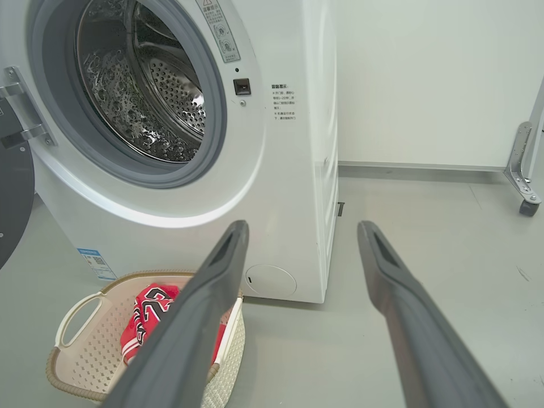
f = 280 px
Is the distance from the camera to the basket seen at [76, 351] smaller than the distance from the camera to the point at [407, 239]? Answer yes or no. yes
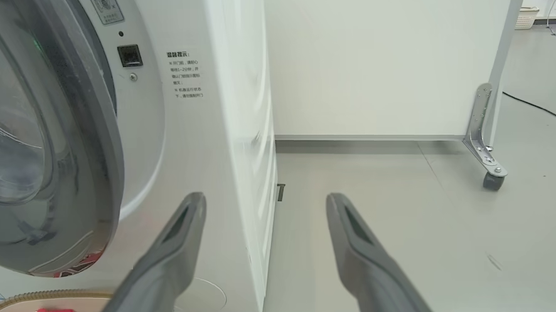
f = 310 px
Is the distance from the camera to the point at [208, 46] smaller than the distance from the camera to the washing machine seen at [191, 155]? Answer yes or no. yes
